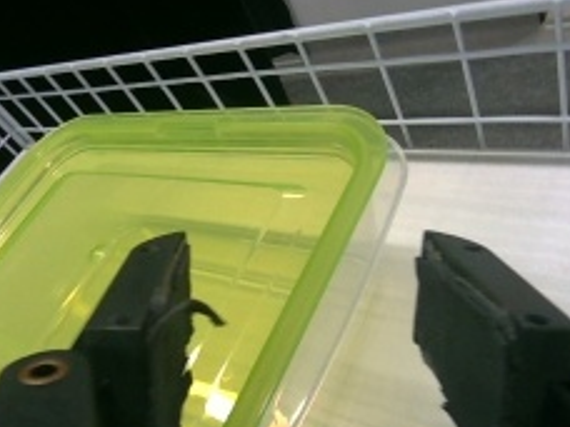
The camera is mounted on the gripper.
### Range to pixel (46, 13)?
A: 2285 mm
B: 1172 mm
B

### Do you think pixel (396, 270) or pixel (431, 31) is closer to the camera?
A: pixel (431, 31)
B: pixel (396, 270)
B

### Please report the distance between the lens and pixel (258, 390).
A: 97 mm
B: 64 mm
A

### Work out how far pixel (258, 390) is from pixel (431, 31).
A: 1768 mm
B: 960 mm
A

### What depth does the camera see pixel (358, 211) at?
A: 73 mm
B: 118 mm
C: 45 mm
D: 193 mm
B

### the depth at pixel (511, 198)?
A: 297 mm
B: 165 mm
B

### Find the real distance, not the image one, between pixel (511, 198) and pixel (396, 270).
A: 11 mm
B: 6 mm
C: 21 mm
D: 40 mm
D

